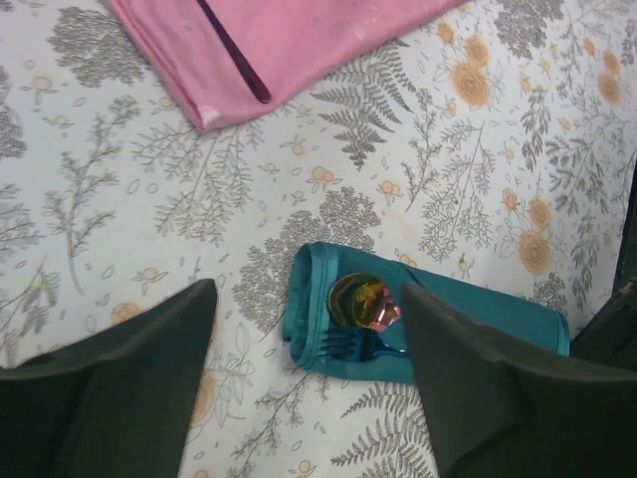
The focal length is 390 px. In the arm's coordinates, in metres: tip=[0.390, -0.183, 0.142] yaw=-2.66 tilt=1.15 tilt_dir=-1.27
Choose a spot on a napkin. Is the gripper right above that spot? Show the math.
Napkin: at (321, 263)
Where the gripper would land: (244, 309)
Gap right in the picture: about 0.042 m
Gap up in the picture: about 0.028 m
Picture right, in the arm's axes = (cos(yaw), sin(yaw)) = (cos(-2.66), sin(-2.66)) = (-0.886, -0.463)
Picture up, in the arm's axes = (-sin(yaw), cos(yaw)) = (0.463, -0.886)
Move = gap right * picture right + gap up * picture up = 0.042 * (-0.886, -0.463) + 0.028 * (0.463, -0.886) = (-0.024, -0.044) m
Goal = tip + move = (0.390, -0.183) + (-0.024, -0.044) = (0.366, -0.227) m
Distance to move = sqrt((-0.024)^2 + (-0.044)^2) = 0.050 m
Lined up (within 0.02 m)? 0.050 >= 0.02, so no
